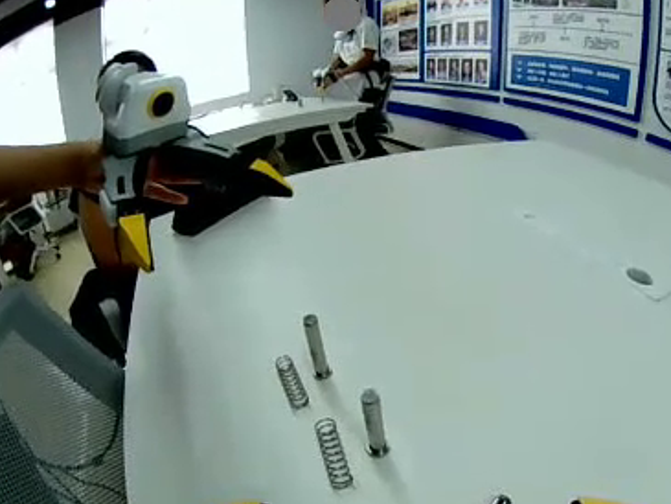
The distance between the camera and the spot at [261, 45] comes out to 410.5 cm.
As far as I can tell, the spot at [177, 94] is 30.2 cm from the camera.
The spot at [524, 385] has a depth from the camera of 26.9 cm.
Depth comparison of the spot at [357, 45] and the spot at [581, 320]: the farther is the spot at [357, 45].
